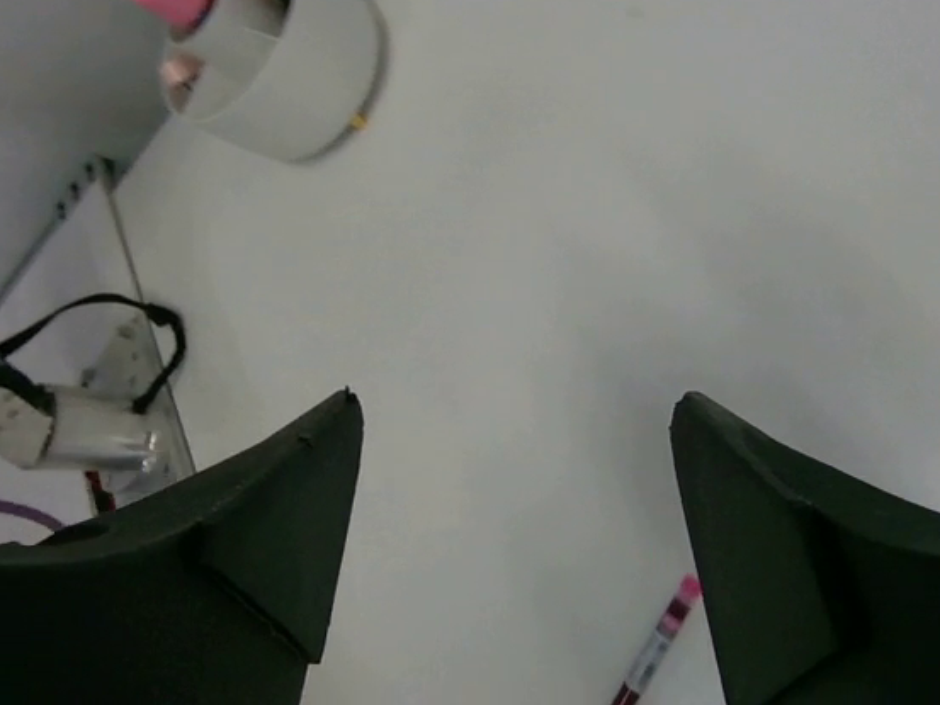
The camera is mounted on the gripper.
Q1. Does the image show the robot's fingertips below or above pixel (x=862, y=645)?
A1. above

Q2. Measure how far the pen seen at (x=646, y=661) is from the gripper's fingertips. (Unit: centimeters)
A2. 23 cm

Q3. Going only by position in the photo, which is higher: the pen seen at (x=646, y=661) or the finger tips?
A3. the finger tips

